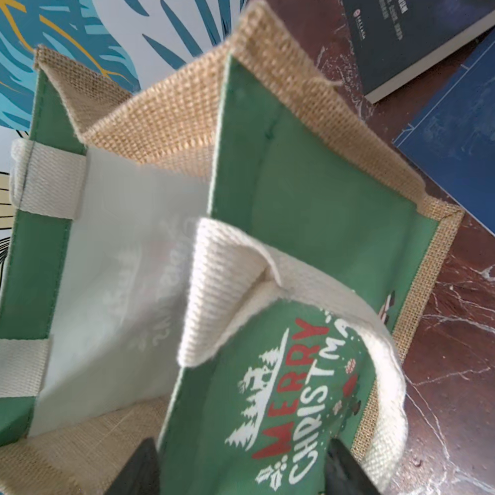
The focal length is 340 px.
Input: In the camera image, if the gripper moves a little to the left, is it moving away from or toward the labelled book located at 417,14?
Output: Away from.
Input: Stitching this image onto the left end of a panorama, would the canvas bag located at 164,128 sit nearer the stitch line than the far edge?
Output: No.
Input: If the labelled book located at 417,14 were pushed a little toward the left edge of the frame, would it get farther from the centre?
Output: No.
